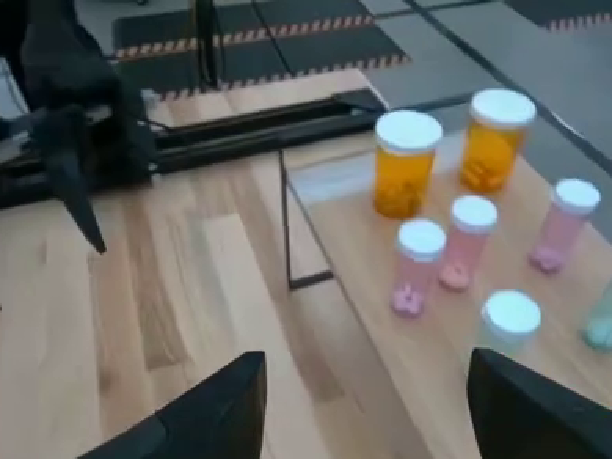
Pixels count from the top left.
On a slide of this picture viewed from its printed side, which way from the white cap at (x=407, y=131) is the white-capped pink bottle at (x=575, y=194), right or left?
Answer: Right.
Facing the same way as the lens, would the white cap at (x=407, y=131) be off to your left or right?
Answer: Right.
